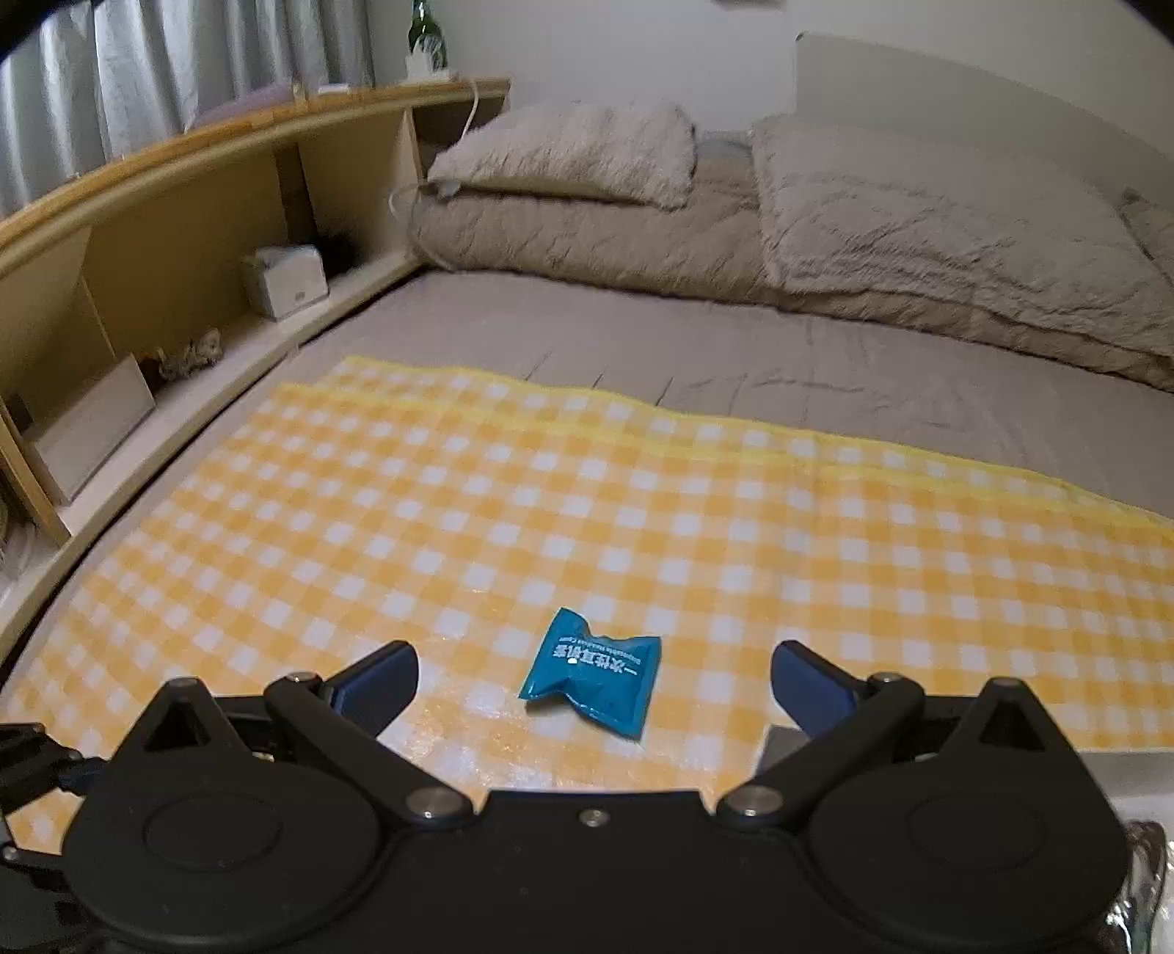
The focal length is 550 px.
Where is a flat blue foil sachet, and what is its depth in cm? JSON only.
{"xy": [596, 679], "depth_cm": 27.4}
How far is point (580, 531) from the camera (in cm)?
37.2
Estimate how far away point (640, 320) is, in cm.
61.6
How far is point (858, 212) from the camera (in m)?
0.571
